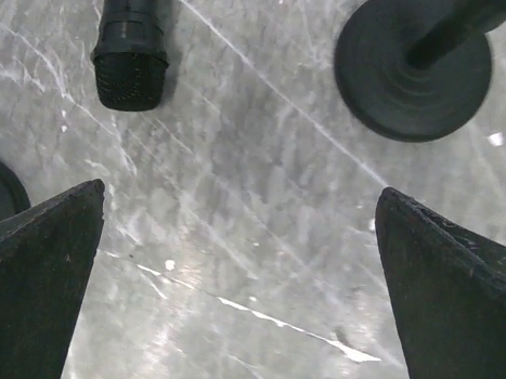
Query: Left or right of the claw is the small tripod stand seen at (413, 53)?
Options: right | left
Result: right
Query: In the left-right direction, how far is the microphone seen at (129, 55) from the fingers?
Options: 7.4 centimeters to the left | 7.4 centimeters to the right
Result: 7.4 centimeters to the left
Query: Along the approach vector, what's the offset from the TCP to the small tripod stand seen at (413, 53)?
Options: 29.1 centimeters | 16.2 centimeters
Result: 16.2 centimeters
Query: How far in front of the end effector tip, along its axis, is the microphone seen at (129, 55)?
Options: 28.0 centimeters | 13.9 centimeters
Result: 13.9 centimeters
